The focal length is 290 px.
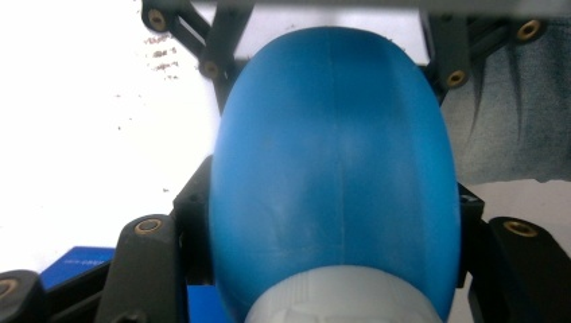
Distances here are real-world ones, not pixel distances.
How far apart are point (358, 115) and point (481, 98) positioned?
365 millimetres

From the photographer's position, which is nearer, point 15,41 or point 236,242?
point 236,242

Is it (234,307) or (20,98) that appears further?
(20,98)

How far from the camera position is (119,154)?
294 millimetres

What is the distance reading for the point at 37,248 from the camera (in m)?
0.350

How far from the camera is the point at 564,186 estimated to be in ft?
2.929

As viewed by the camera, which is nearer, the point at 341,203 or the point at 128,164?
the point at 341,203

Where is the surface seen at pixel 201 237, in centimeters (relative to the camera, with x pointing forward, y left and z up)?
(8.0, 2.3, -2.1)

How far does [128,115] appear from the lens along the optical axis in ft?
0.910

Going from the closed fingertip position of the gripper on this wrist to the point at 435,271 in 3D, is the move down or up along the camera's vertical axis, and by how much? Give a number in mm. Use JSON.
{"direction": "down", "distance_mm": 18}

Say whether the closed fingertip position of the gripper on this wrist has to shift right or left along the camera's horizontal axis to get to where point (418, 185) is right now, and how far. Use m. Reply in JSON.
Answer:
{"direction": "right", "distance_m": 0.019}

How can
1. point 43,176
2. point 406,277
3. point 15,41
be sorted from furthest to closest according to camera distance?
point 43,176 → point 15,41 → point 406,277

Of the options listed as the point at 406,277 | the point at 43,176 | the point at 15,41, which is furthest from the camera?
the point at 43,176

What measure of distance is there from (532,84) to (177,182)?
405 mm

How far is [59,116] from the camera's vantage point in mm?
285

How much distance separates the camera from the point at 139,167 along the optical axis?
0.974 feet

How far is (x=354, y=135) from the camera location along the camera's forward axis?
0.215 ft

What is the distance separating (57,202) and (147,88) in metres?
0.180

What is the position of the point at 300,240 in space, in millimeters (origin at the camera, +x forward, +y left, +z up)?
(63, -4, -17)

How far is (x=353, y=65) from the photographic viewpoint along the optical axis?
7.3cm

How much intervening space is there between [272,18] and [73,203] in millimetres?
291

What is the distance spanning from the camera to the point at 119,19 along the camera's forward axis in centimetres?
24.7

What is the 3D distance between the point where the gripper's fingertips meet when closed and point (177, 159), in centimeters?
21.3

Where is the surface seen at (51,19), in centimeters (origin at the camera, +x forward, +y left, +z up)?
(25.2, 20.3, 12.4)

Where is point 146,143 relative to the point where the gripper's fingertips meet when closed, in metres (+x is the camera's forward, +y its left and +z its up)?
(0.174, 0.147, 0.024)

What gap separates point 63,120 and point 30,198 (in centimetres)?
11.2

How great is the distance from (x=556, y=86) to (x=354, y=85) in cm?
38.0
